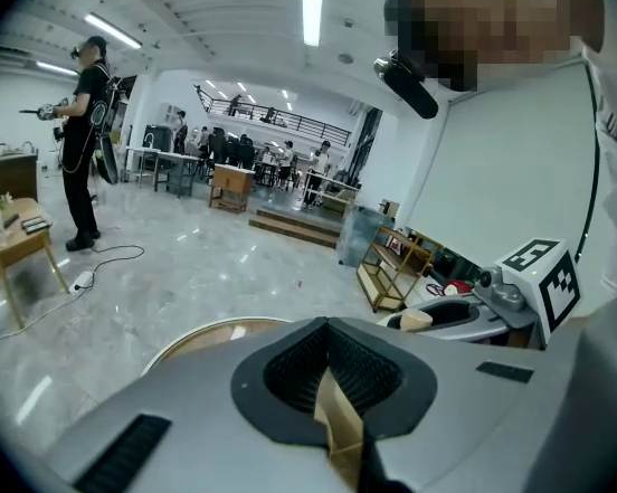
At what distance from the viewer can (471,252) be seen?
104.3cm

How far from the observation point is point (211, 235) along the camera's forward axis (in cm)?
188.7

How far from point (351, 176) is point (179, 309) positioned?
201.12 inches

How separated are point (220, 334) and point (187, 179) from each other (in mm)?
3564

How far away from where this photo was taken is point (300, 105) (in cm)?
393.5

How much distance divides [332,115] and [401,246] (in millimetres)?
4458

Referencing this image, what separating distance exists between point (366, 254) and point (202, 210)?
256.0 centimetres

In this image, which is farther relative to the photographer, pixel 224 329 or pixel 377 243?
pixel 377 243

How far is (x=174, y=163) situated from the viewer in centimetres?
258.8

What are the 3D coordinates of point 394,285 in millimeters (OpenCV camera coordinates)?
(906, 431, 1660)

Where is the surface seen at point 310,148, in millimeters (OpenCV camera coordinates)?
(15, -2991, 4658)

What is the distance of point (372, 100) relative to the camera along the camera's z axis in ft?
7.29

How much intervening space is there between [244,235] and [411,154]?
2486mm

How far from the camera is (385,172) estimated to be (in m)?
2.57

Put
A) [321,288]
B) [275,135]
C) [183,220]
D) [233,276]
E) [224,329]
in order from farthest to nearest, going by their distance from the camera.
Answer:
[275,135], [183,220], [321,288], [233,276], [224,329]

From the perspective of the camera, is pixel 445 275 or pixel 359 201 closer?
pixel 445 275

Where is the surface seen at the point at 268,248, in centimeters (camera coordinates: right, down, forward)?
(-48.1, 2.9, 203.2)

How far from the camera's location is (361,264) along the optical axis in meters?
1.92

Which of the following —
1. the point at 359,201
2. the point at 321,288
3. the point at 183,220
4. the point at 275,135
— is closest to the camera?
the point at 321,288

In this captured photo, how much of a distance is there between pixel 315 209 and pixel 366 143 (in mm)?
2657

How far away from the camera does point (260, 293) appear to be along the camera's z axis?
1.29 meters

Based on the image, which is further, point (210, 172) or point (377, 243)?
point (210, 172)

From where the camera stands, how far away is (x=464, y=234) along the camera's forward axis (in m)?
1.13
